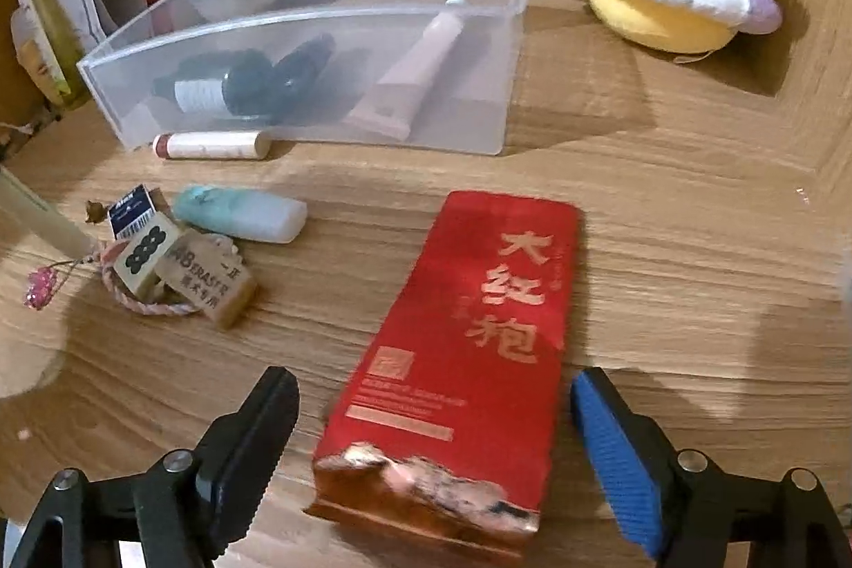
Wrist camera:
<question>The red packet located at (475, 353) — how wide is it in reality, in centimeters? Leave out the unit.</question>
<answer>5.3</answer>
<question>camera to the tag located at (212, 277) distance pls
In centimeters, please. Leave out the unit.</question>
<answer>14.3</answer>
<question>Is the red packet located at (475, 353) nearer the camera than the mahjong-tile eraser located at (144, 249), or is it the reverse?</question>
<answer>red packet</answer>
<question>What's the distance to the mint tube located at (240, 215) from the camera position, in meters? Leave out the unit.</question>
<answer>0.163</answer>
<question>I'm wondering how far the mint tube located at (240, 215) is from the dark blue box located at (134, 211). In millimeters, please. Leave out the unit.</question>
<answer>81</answer>
